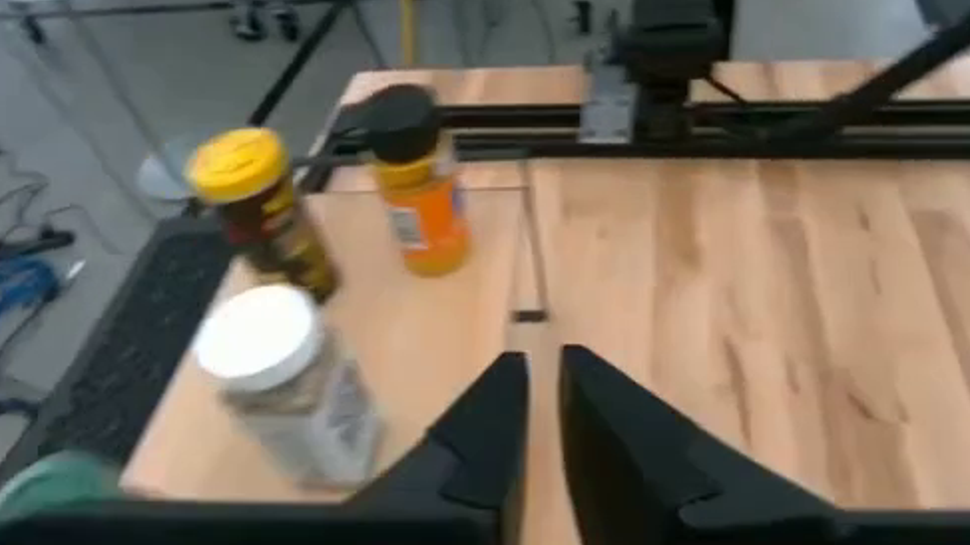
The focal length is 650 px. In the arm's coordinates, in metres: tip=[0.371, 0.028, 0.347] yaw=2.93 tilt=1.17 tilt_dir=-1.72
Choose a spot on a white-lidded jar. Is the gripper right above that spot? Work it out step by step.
White-lidded jar: at (277, 361)
Spot straight below the gripper: below the image
Gap right in the image ≈ -0.104 m
Gap up in the image ≈ 0.087 m
Image right, in the arm's axes = (cos(yaw), sin(yaw)) = (cos(2.93), sin(2.93)) = (-0.978, 0.210)
Image up, in the arm's axes = (-sin(yaw), cos(yaw)) = (-0.210, -0.978)
Move = gap right × image right + gap up × image up = -0.104 × (-0.978, 0.210) + 0.087 × (-0.210, -0.978) = (0.083, -0.107) m
New position = tip + move = (0.371, 0.028) + (0.083, -0.107) = (0.454, -0.079) m
Length of the move = √(0.083² + (-0.107)²) = 0.135 m
Lined up (within 0.02 m)? 0.135 ≥ 0.02, so no
